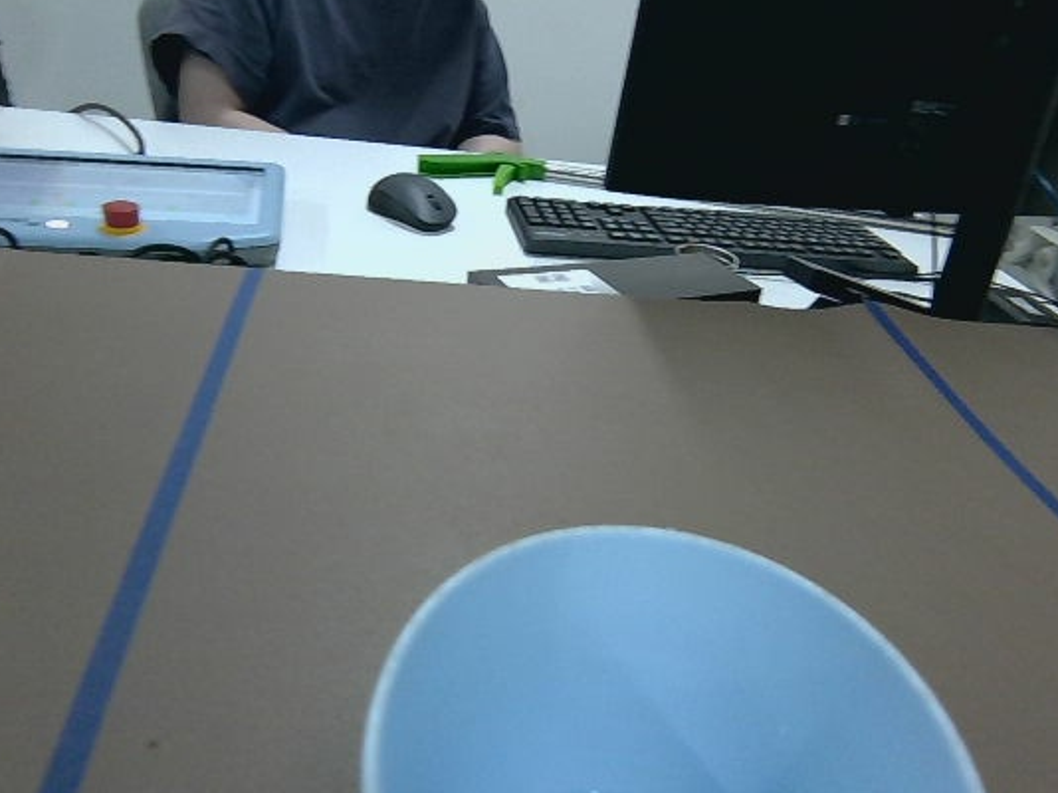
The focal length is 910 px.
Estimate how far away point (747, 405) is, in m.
0.478
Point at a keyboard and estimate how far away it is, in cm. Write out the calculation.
Pixel: (553, 226)
Opposite edges: (512, 224), (894, 249)
Size in the image = √((894 - 512)² + (249 - 224)²) = 383 px
Actual size ≈ 43.1 cm
Distance from the camera = focal length · actual size / size in the image = 910 · 43.1 / 383 = 102.4 cm
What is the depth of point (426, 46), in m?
1.338
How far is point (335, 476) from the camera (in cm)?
37.8
